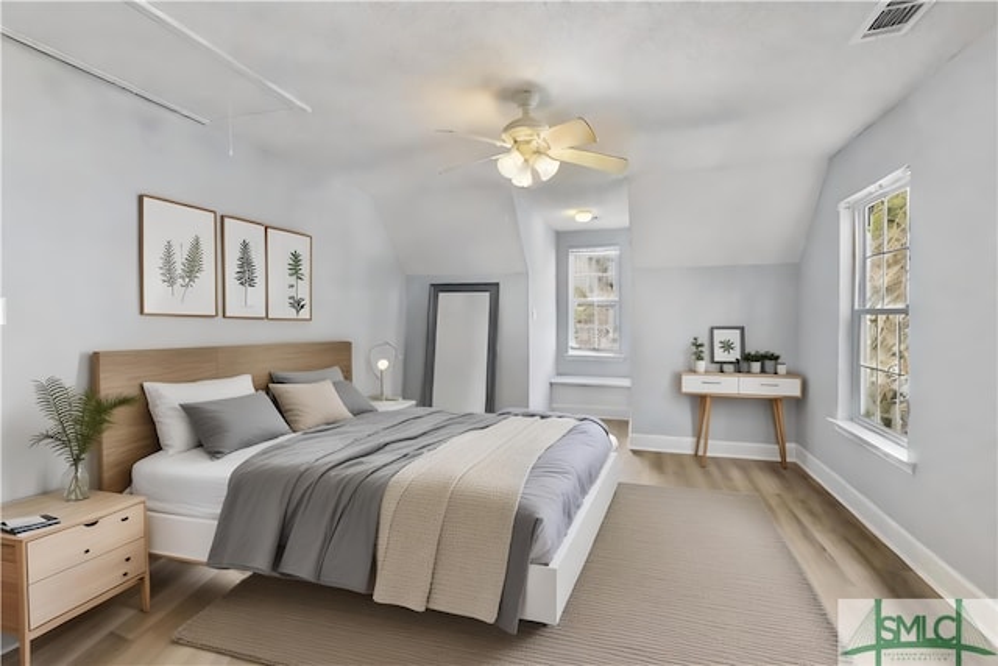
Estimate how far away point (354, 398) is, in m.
4.000
